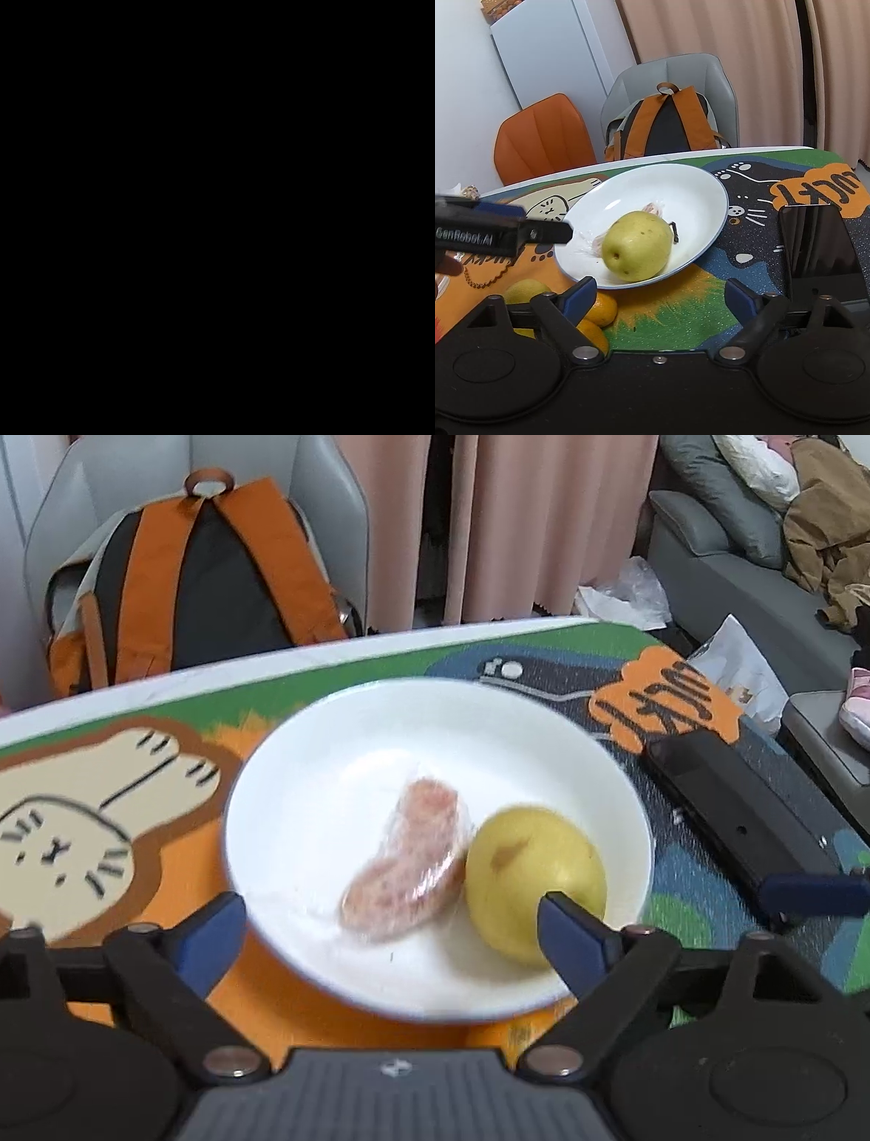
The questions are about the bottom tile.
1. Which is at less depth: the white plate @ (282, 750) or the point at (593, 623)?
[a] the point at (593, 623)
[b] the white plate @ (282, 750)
[b] the white plate @ (282, 750)
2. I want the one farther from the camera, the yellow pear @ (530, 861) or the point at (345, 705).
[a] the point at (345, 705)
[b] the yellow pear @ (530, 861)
[a] the point at (345, 705)
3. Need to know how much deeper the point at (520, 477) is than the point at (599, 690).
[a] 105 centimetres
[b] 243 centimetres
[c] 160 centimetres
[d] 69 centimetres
[a] 105 centimetres
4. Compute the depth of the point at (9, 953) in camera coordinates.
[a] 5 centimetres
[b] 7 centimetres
[b] 7 centimetres
